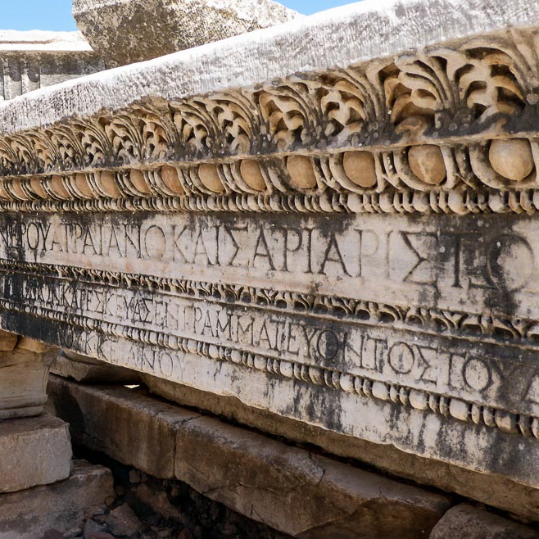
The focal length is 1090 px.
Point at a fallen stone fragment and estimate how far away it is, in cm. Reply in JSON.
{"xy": [245, 465], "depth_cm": 337.5}
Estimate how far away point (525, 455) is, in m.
2.13
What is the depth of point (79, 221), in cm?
282.5
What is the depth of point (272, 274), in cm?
239.6
